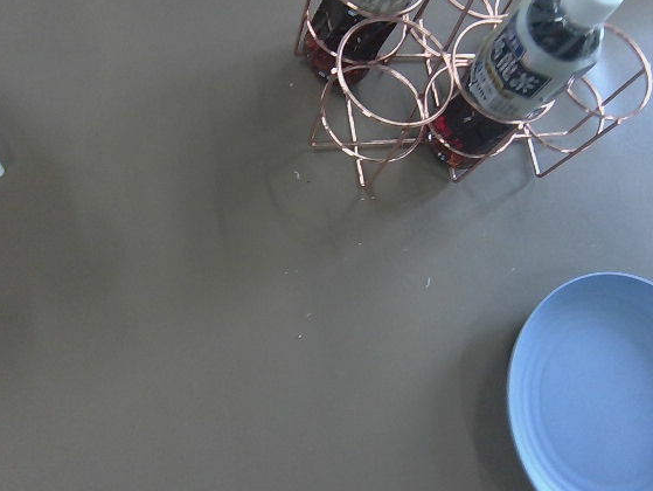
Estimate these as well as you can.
[request] Depth estimate for the point at (565, 195), please. In metres, please.
[reply] roughly 0.517 m
[request] Which is nearest the camera out of the point at (190, 407) and the point at (431, 103)?
[reply] the point at (190, 407)
[request] Measure the straight-line distance from the point at (398, 6) to the point at (51, 269). In metres, please.
[reply] roughly 0.316 m
[request] What's the camera's distance to the point at (273, 382) in metres?
[reply] roughly 0.414 m
[request] Camera distance of the point at (398, 6) in metres?
[reply] roughly 0.389 m
